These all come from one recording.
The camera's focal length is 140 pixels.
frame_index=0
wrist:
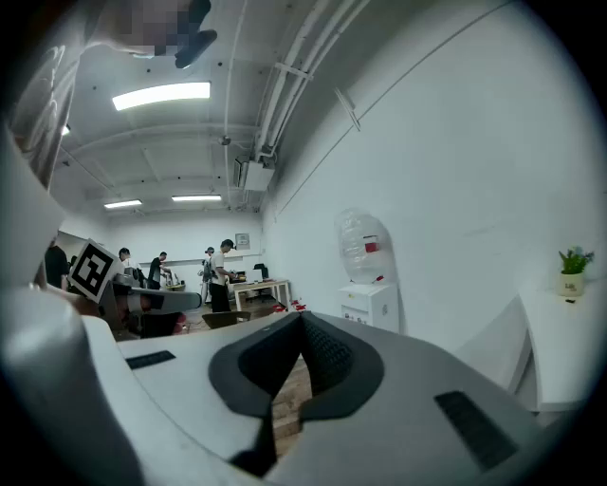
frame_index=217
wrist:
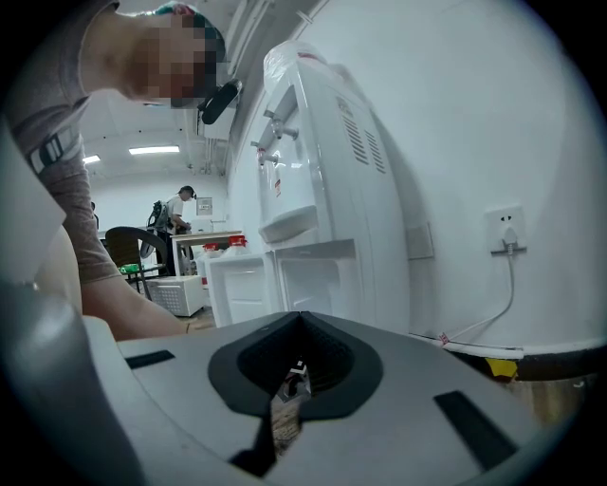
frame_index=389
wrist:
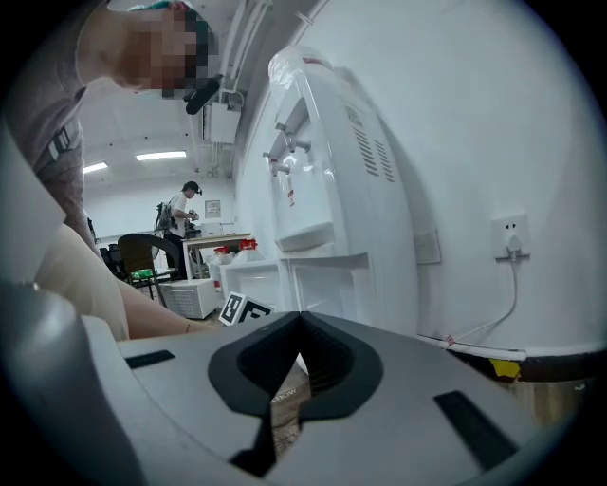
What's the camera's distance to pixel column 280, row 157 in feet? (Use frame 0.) Approximately 9.0 ft.
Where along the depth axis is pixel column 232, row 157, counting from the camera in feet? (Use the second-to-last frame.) Approximately 9.3 ft.
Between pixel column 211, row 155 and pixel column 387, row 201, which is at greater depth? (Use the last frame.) Pixel column 211, row 155.
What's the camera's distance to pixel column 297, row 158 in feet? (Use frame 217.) Approximately 0.9 ft.
